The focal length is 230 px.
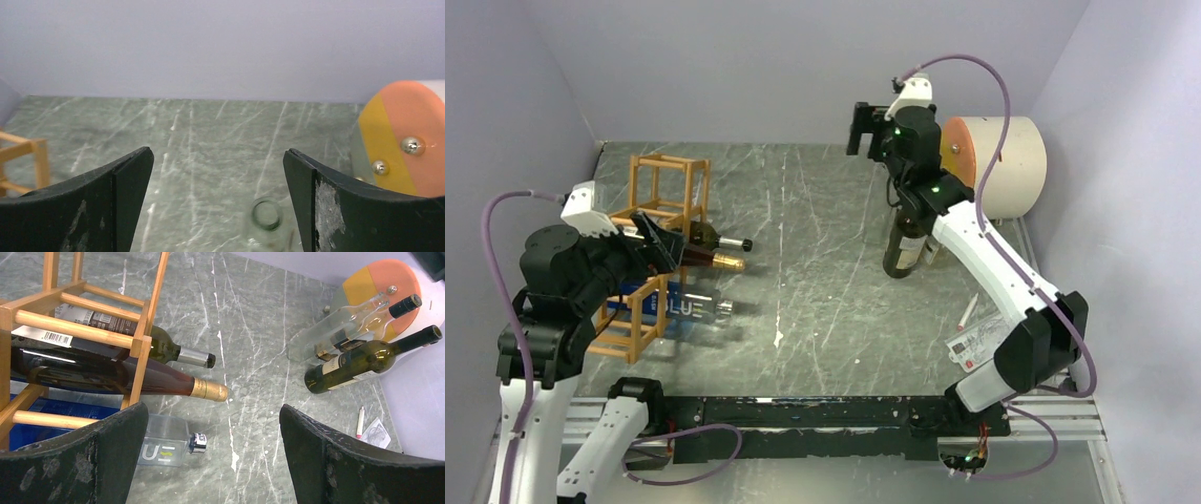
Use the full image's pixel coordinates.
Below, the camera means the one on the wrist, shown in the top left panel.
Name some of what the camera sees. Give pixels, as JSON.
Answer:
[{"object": "clear glass bottle", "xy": [266, 214]}]

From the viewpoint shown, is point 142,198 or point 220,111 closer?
point 142,198

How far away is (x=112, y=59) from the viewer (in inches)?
20.84

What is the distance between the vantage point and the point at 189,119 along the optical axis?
57.2 cm

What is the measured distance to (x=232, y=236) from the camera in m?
0.426

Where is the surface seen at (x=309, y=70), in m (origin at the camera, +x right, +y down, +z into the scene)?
(0.177, -0.114, 0.484)

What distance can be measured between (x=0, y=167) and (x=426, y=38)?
816mm

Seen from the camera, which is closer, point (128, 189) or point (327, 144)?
point (128, 189)

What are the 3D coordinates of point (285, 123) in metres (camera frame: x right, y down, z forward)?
(0.138, -0.002, 0.532)

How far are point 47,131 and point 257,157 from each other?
22.19 inches

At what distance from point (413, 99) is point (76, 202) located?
34.2 cm

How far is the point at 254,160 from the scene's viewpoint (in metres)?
0.496

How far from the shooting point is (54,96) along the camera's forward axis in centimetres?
67.3

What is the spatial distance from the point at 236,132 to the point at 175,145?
14.5cm

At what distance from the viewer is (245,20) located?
1.320ft

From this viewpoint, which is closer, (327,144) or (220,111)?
(327,144)

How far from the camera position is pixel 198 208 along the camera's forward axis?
0.459 meters

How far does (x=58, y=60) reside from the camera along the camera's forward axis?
0.557 meters
